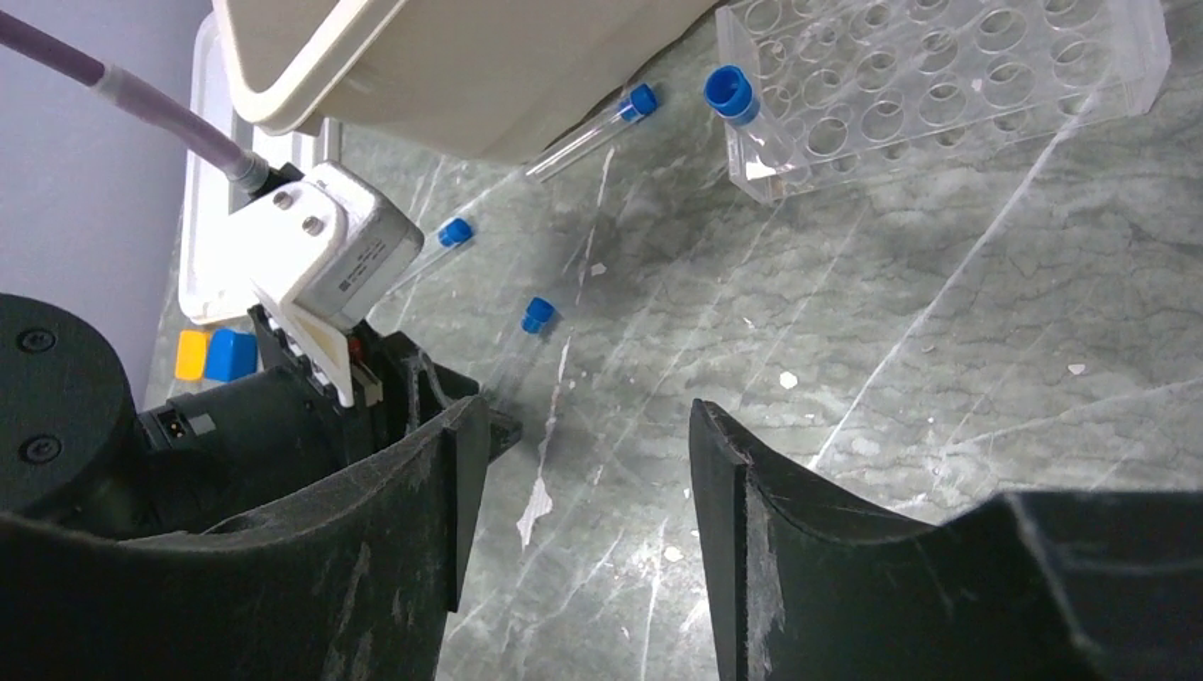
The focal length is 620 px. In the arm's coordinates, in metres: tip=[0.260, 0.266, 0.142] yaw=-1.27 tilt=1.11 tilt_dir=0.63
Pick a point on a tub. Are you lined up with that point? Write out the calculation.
Tub: pixel (424, 70)
Going straight down, the gripper lands at: (774, 420)
Error right in the image ≈ -0.095 m
Error up in the image ≈ 0.134 m
Image right, in the arm's axes = (cos(yaw), sin(yaw)) = (cos(-1.27), sin(-1.27)) = (0.296, -0.955)
Image up, in the arm's axes = (-sin(yaw), cos(yaw)) = (0.955, 0.296)
Move = error right × image right + error up × image up = -0.095 × (0.296, -0.955) + 0.134 × (0.955, 0.296) = (0.100, 0.130) m
New position = tip + move = (0.260, 0.266) + (0.100, 0.130) = (0.360, 0.396) m
Distance to move = √(0.100² + 0.130²) = 0.164 m
Lined up (within 0.02 m)? 0.164 ≥ 0.02, so no
